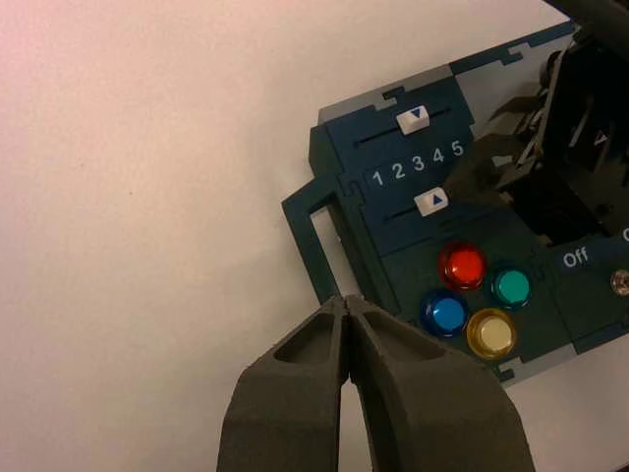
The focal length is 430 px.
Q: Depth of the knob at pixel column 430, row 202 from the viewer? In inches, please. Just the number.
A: 11.0
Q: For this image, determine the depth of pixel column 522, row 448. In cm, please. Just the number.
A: 6.9
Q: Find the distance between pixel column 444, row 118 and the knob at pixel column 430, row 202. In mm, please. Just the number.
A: 65
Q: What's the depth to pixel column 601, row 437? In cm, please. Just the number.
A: 36.0
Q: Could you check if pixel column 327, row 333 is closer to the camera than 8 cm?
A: No
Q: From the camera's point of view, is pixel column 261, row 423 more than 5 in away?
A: No
